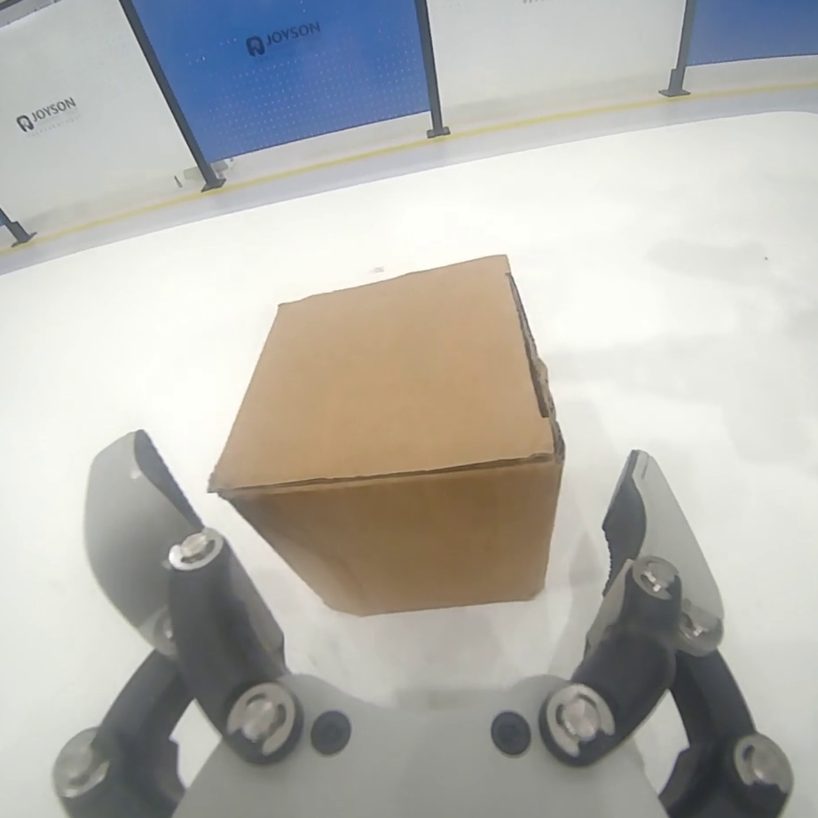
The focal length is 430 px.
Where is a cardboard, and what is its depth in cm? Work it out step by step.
Location: (394, 450)
Edges: (213, 490), (555, 417)
Apparent size = sqrt((555 - 213)^2 + (490 - 417)^2) = 350 px
Physical size: about 8.4 cm
Depth = focal length * physical size / apparent size = 430 * 8.4 / 350 = 10.3 cm
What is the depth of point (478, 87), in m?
2.457
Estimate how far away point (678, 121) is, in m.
2.170
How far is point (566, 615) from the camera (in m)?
0.147
